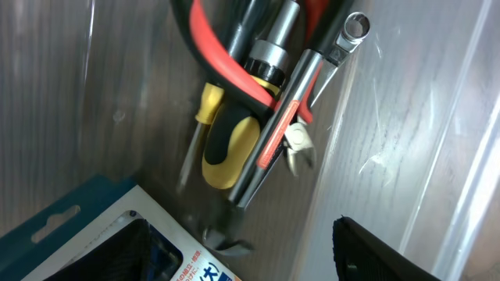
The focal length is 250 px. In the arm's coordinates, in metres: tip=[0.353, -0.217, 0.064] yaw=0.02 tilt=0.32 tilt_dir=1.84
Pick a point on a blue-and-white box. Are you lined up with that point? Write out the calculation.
Blue-and-white box: pixel (86, 229)
Going straight down, the gripper lands at: (259, 175)
Offset right in the picture ≈ -0.088 m
Offset up in the picture ≈ -0.020 m
Picture right, in the arm's axes = (cos(yaw), sin(yaw)) = (cos(0.02), sin(0.02)) = (1.000, 0.020)
Picture up, in the arm's axes = (-sin(yaw), cos(yaw)) = (-0.020, 1.000)
Move = offset right × picture right + offset up × picture up = -0.088 × (1.000, 0.020) + (-0.020) × (-0.020, 1.000) = (-0.088, -0.022) m
Target = tip + move = (0.353, -0.217) + (-0.088, -0.022) = (0.265, -0.239) m
Length of the move = √((-0.088)² + (-0.022)²) = 0.091 m
Lined up (within 0.02 m)? 0.091 ≥ 0.02, so no
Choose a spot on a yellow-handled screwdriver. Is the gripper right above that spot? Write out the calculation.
Yellow-handled screwdriver: pixel (226, 152)
Going straight down, the gripper lands at: (259, 175)
Offset right in the picture ≈ -0.017 m
Offset up in the picture ≈ 0.020 m
Picture right, in the arm's axes = (cos(yaw), sin(yaw)) = (cos(0.02), sin(0.02)) = (1.000, 0.020)
Picture up, in the arm's axes = (-sin(yaw), cos(yaw)) = (-0.020, 1.000)
Move = offset right × picture right + offset up × picture up = -0.017 × (1.000, 0.020) + 0.020 × (-0.020, 1.000) = (-0.017, 0.020) m
Target = tip + move = (0.353, -0.217) + (-0.017, 0.020) = (0.336, -0.197) m
Length of the move = √((-0.017)² + 0.020²) = 0.026 m
Lined up (within 0.02 m)? 0.026 ≥ 0.02, so no
